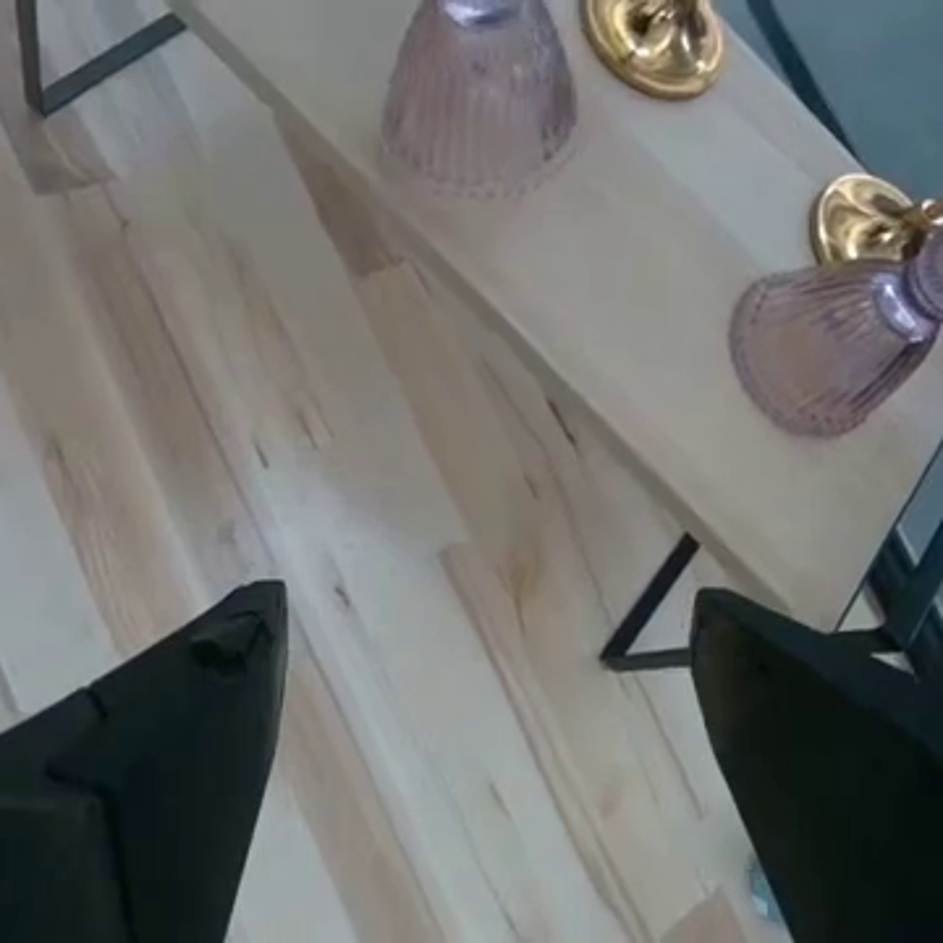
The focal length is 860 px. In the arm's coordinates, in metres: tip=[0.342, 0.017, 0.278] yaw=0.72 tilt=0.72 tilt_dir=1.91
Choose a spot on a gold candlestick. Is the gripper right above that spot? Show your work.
Gold candlestick: at (658, 48)
Where the gripper would land: (231, 704)
Offset right in the picture ≈ 0.137 m
Offset up in the picture ≈ 0.253 m
Picture right, in the arm's axes = (cos(yaw), sin(yaw)) = (cos(0.72), sin(0.72)) = (0.752, 0.659)
Picture up, in the arm's axes = (-sin(yaw), cos(yaw)) = (-0.659, 0.752)
Move = offset right * picture right + offset up * picture up = 0.137 * (0.752, 0.659) + 0.253 * (-0.659, 0.752) = (-0.064, 0.281) m
Target = tip + move = (0.342, 0.017) + (-0.064, 0.281) = (0.278, 0.298) m
Distance to move = sqrt((-0.064)^2 + 0.281^2) = 0.288 m
Lined up (within 0.02 m)? 0.288 >= 0.02, so no
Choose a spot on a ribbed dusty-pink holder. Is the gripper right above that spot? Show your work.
Ribbed dusty-pink holder: at (839, 323)
Where the gripper would land: (231, 704)
Offset right in the picture ≈ 0.187 m
Offset up in the picture ≈ 0.127 m
Picture right, in the arm's axes = (cos(yaw), sin(yaw)) = (cos(0.72), sin(0.72)) = (0.752, 0.659)
Picture up, in the arm's axes = (-sin(yaw), cos(yaw)) = (-0.659, 0.752)
Move = offset right * picture right + offset up * picture up = 0.187 * (0.752, 0.659) + 0.127 * (-0.659, 0.752) = (0.057, 0.219) m
Target = tip + move = (0.342, 0.017) + (0.057, 0.219) = (0.399, 0.236) m
Distance to move = sqrt(0.057^2 + 0.219^2) = 0.226 m
Lined up (within 0.02 m)? 0.226 >= 0.02, so no
